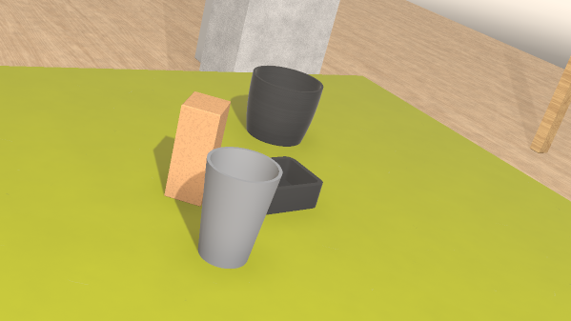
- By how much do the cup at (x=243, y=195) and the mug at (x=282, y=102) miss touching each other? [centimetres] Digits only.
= 24.0
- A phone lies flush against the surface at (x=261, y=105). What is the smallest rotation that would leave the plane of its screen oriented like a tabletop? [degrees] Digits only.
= 86
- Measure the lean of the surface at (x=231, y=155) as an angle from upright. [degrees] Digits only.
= 6
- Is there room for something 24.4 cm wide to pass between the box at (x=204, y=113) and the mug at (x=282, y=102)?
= No
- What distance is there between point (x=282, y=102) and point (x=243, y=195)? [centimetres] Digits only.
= 30.4
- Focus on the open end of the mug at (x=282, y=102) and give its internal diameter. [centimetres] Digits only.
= 8.7
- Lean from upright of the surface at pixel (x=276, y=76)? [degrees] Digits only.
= 1
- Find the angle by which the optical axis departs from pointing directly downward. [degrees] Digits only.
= 66
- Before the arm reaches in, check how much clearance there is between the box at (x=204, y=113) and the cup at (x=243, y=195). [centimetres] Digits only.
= 4.9
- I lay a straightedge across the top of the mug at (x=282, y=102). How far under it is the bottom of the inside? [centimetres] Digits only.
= 7.6
